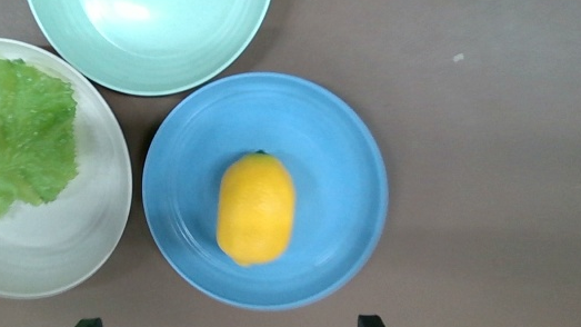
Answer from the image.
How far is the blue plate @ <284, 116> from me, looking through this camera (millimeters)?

343 millimeters.

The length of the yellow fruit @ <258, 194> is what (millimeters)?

83 millimeters end to end.

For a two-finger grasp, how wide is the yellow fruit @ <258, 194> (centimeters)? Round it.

I'd say 6 centimeters.

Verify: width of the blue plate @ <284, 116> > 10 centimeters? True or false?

True

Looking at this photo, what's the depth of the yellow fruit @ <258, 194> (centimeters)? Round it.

31 centimeters, roughly.

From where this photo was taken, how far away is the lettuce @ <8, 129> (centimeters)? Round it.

It's roughly 34 centimeters from the lens.

